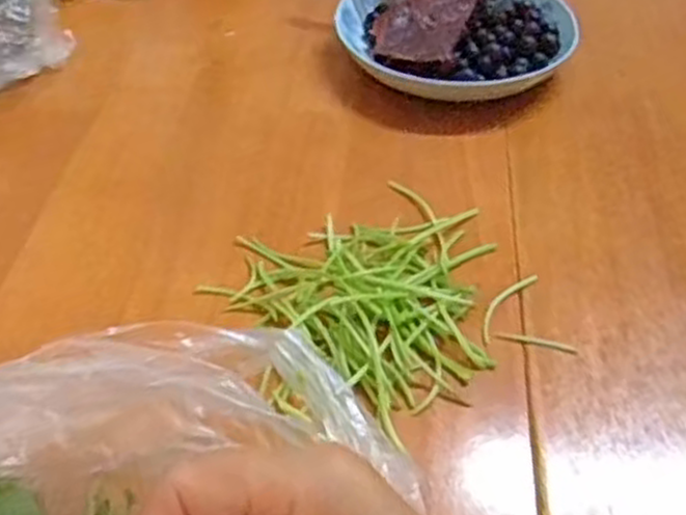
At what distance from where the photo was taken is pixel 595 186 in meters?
0.50

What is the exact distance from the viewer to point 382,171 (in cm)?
50.9

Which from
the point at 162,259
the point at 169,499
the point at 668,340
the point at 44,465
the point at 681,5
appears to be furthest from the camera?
the point at 681,5

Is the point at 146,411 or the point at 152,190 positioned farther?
the point at 152,190

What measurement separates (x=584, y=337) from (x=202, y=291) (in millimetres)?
205

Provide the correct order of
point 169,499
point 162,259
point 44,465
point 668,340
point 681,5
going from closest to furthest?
point 169,499
point 44,465
point 668,340
point 162,259
point 681,5

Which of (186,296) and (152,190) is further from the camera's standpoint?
(152,190)

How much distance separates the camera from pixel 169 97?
1.868ft

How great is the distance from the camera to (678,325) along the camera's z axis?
41.9 centimetres

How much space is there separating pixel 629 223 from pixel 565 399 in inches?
5.32

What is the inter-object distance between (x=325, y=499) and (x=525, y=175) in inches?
12.68

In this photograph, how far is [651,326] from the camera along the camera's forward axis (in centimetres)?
41.8

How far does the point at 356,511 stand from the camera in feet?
0.75

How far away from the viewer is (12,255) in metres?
0.46

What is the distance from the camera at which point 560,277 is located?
0.44 metres

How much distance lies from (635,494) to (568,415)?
46 millimetres

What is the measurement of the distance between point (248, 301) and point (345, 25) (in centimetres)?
26.5

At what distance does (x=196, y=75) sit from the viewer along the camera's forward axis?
1.944ft

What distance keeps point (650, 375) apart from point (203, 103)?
0.34m

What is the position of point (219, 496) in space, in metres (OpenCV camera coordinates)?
(-0.035, 0.067, 0.231)

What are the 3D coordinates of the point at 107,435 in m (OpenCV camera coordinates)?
(-0.096, 0.072, 0.336)

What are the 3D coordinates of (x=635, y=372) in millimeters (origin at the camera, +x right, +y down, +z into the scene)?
(146, 56, 401)

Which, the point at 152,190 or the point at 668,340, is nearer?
the point at 668,340
